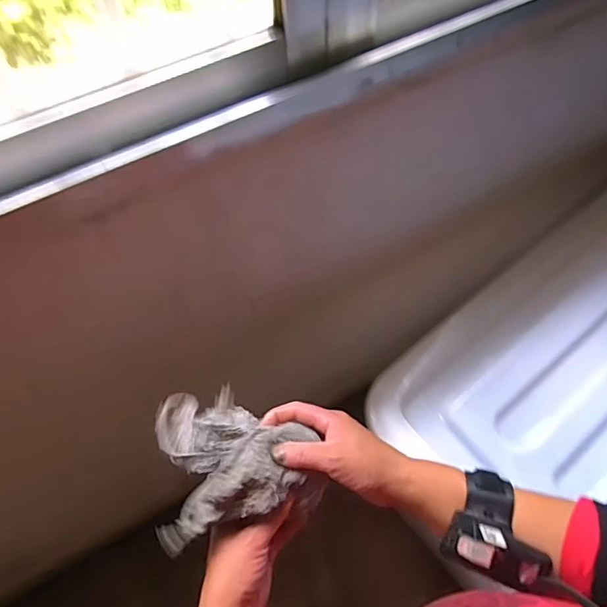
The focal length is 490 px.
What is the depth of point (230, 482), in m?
0.395
